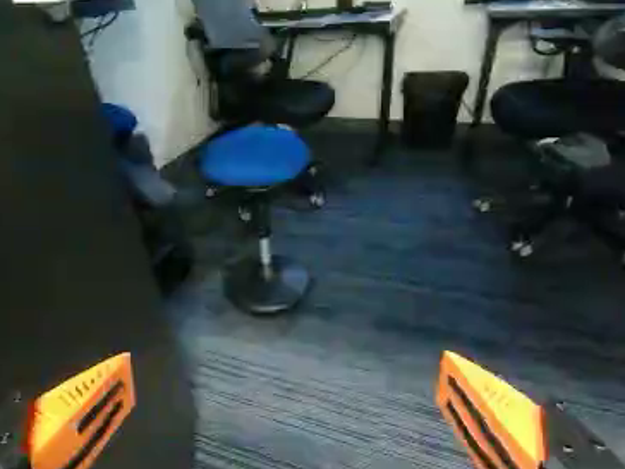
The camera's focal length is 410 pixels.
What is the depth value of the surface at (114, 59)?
6.8 feet
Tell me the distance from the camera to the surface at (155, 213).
6.7 feet
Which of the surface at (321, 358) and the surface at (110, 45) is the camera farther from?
The surface at (110, 45)
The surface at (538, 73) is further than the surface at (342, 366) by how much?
4.5 feet
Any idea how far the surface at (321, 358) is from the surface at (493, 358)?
1.7 feet
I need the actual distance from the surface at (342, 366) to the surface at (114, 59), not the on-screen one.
6.2 feet
